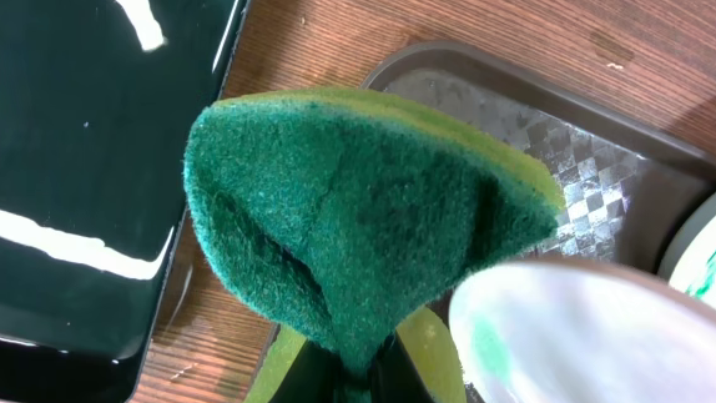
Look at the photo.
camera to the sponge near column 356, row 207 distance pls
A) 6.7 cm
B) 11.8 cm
A
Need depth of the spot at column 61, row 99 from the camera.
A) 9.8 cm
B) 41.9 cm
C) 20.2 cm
C
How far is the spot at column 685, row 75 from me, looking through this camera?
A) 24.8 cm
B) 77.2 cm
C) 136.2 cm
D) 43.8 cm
A
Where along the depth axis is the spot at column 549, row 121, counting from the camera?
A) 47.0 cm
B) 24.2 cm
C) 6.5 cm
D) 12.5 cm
B
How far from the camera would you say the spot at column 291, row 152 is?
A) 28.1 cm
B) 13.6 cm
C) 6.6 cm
C
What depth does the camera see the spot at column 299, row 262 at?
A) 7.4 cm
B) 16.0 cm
A
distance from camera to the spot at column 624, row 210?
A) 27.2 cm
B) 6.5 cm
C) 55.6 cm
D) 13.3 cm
A
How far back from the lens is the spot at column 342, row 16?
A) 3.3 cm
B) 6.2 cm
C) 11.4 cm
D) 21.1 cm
D
